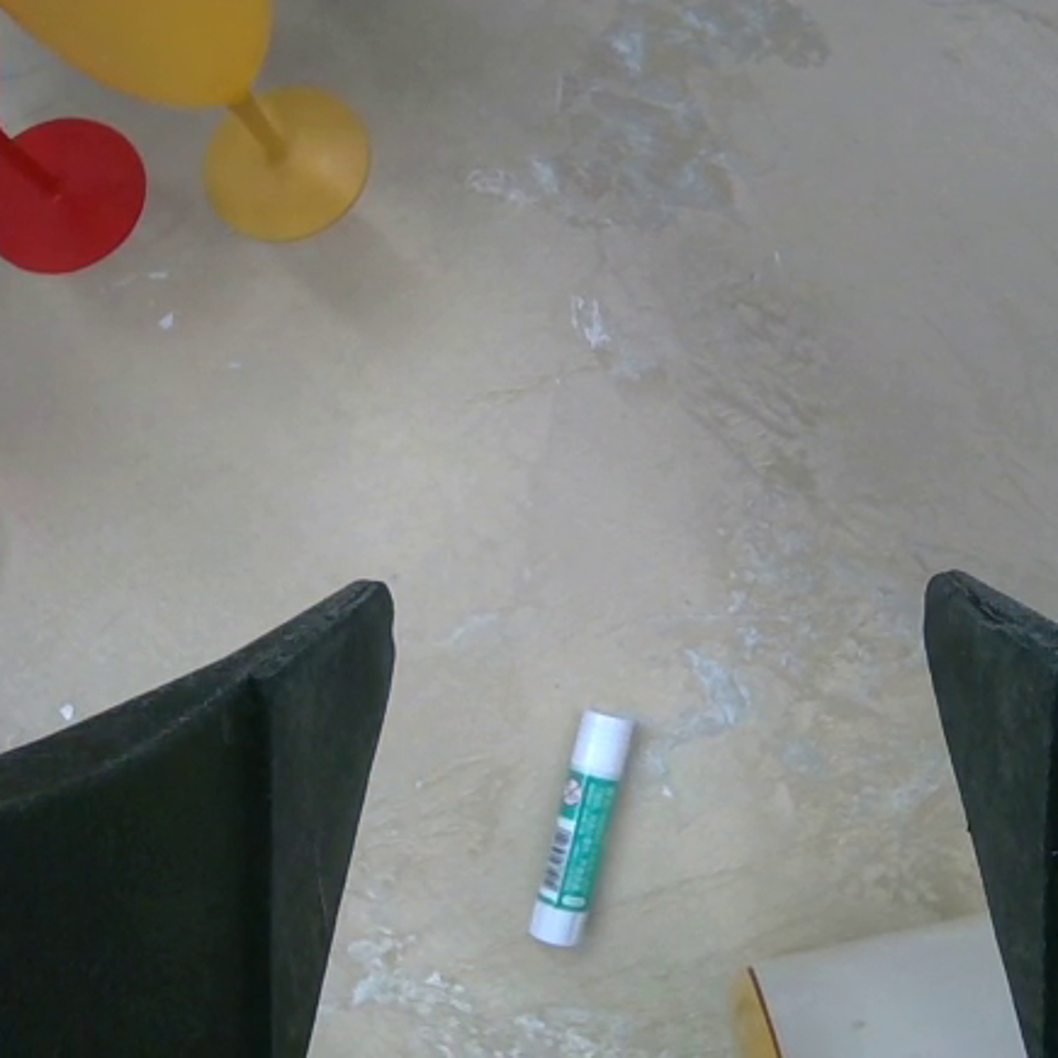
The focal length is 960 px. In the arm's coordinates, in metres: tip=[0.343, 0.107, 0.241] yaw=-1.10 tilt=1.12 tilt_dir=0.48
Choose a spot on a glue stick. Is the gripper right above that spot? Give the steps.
Glue stick: at (604, 735)
Going straight down, the gripper lands at: (663, 662)
Error right in the picture: about -0.022 m
Error up in the picture: about -0.027 m
Picture right, in the arm's axes = (cos(yaw), sin(yaw)) = (cos(-1.10), sin(-1.10)) = (0.454, -0.891)
Picture up, in the arm's axes = (-sin(yaw), cos(yaw)) = (0.891, 0.454)
Move = error right * picture right + error up * picture up = -0.022 * (0.454, -0.891) + (-0.027) * (0.891, 0.454) = (-0.034, 0.007) m
Goal = tip + move = (0.343, 0.107) + (-0.034, 0.007) = (0.309, 0.114) m
Length of the move = sqrt((-0.034)^2 + 0.007^2) = 0.035 m
Lined up (within 0.02 m)? 0.035 >= 0.02, so no
